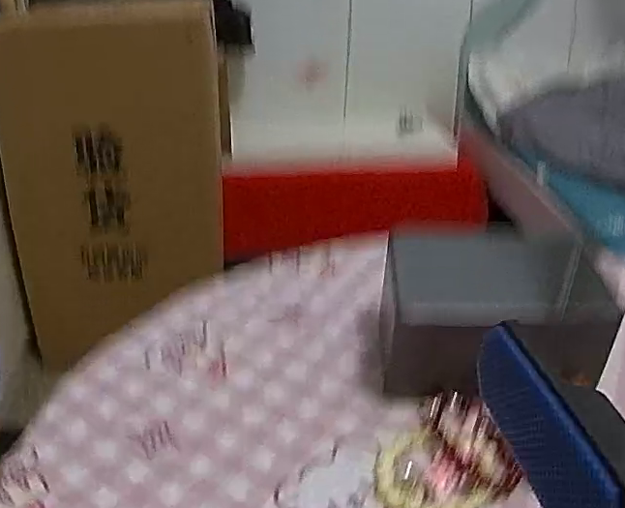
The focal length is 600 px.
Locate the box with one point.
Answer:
(488, 311)

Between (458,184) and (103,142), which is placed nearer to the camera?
(103,142)

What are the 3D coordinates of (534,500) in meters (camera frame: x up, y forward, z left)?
(-0.135, 0.287, -0.121)

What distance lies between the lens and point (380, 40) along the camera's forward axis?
1740 millimetres

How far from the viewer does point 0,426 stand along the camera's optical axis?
113.3 cm

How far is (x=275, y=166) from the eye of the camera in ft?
5.03

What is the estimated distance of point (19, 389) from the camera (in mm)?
1234

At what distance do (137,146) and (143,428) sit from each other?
856 mm

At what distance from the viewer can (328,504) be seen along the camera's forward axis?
288mm

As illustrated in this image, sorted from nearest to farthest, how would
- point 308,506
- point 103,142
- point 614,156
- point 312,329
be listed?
point 308,506 → point 312,329 → point 103,142 → point 614,156

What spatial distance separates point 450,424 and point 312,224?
1.29 metres

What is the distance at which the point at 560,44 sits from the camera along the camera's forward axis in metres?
1.80

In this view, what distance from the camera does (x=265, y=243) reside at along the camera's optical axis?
64.03 inches

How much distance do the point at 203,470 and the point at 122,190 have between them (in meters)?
0.92

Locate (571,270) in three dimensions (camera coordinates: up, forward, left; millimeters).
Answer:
(-16, 389, -180)

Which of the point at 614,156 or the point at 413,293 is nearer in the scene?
the point at 413,293

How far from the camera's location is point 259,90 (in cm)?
177.0

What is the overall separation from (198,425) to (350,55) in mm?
1593
